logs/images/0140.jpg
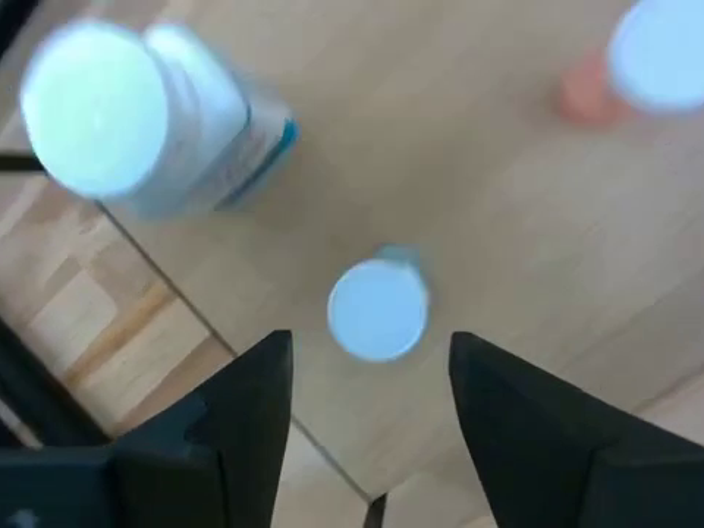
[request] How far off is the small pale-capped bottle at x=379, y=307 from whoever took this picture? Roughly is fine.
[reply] About 130 mm
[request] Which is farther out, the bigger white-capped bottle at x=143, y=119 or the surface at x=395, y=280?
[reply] The surface at x=395, y=280
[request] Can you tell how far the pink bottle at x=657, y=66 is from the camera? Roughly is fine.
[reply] About 111 mm
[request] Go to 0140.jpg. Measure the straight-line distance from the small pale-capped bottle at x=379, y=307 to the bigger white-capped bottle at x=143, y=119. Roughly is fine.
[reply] About 75 mm
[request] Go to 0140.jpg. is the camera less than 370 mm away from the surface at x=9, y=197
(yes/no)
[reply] Yes
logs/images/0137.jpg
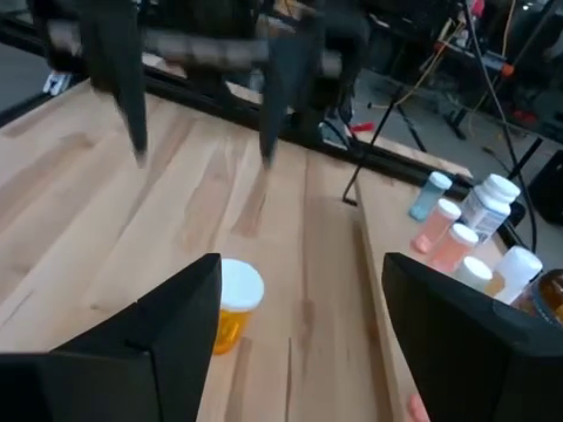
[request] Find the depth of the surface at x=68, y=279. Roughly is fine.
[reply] About 309 mm
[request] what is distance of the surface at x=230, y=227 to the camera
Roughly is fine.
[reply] About 434 mm
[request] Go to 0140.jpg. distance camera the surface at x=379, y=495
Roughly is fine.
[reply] About 214 mm
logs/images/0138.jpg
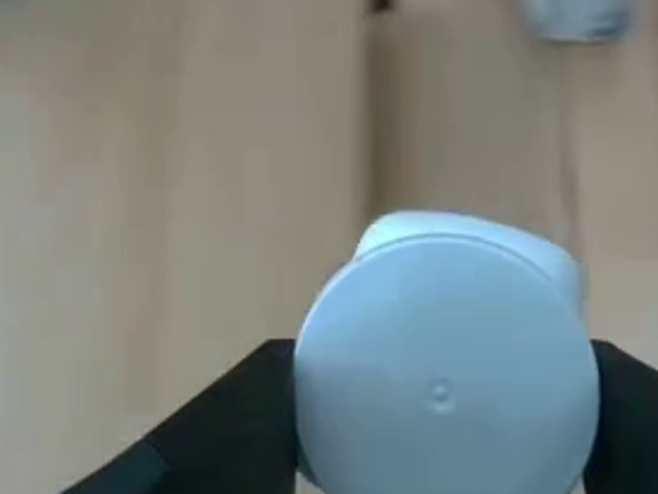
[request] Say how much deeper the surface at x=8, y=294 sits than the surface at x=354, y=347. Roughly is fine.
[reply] About 199 mm
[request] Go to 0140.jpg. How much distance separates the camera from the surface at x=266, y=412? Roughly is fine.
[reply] About 77 mm
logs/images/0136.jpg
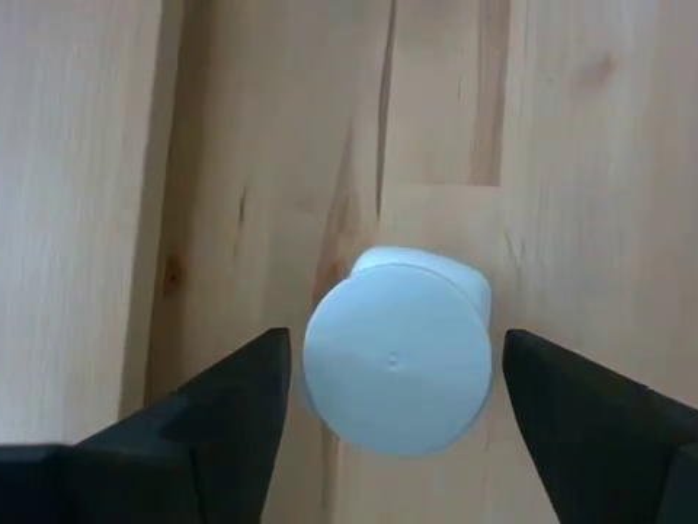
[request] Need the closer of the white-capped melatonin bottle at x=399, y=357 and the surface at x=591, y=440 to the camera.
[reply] The surface at x=591, y=440
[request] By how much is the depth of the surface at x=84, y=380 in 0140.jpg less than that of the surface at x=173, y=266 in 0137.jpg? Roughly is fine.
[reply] 77 mm
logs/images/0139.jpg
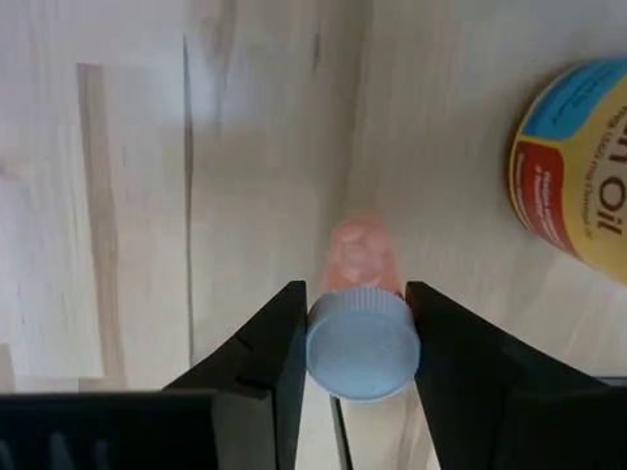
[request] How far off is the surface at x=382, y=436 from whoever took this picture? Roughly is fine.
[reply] About 254 mm
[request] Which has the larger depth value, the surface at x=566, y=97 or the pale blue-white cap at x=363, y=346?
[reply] The surface at x=566, y=97
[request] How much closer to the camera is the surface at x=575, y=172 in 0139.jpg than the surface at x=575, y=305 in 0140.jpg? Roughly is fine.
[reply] 61 mm
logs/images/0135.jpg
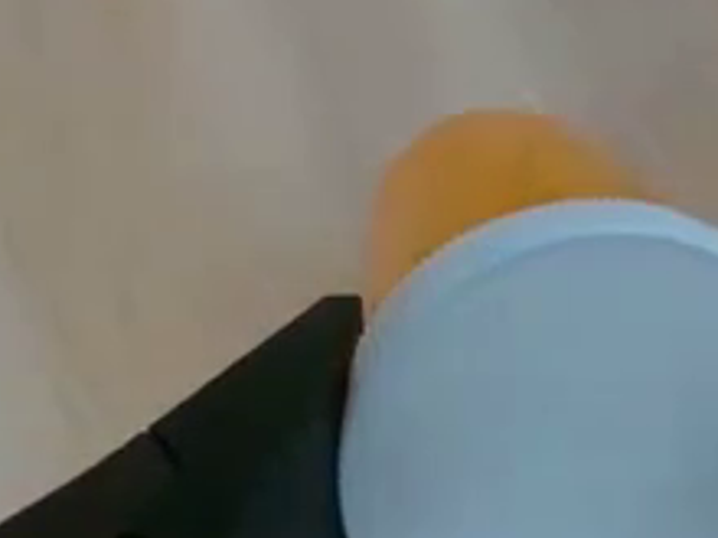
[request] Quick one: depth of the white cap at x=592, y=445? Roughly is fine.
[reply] About 86 mm
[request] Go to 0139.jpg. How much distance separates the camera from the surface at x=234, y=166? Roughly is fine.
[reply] About 199 mm
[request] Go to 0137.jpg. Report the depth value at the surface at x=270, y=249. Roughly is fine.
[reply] About 426 mm
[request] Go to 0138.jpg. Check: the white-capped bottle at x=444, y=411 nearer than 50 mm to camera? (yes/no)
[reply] No
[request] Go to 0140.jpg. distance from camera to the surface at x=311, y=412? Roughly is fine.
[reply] About 210 mm
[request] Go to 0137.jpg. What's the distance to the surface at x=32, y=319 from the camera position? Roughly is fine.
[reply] About 271 mm
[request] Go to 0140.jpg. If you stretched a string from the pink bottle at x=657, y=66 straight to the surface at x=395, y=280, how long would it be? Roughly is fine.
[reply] About 79 mm
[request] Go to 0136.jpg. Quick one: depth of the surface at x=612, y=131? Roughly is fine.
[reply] About 170 mm
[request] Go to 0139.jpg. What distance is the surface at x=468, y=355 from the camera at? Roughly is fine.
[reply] About 70 mm
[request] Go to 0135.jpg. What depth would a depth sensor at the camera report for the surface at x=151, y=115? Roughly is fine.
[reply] About 197 mm
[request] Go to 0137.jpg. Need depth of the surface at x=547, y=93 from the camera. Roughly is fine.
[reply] About 4065 mm
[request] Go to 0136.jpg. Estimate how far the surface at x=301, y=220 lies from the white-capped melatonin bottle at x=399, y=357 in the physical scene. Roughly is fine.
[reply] About 100 mm
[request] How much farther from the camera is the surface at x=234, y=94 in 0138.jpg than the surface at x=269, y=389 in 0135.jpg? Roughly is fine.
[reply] 201 mm
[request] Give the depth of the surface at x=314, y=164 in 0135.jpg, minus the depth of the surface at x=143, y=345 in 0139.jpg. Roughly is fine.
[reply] -31 mm
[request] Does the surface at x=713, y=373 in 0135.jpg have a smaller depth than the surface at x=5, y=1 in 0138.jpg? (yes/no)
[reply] Yes
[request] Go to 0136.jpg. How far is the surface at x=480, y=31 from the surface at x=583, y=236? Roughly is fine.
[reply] About 87 mm
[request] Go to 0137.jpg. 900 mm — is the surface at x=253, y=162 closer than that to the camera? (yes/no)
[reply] Yes
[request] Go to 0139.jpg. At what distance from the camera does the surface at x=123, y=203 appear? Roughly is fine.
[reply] About 199 mm
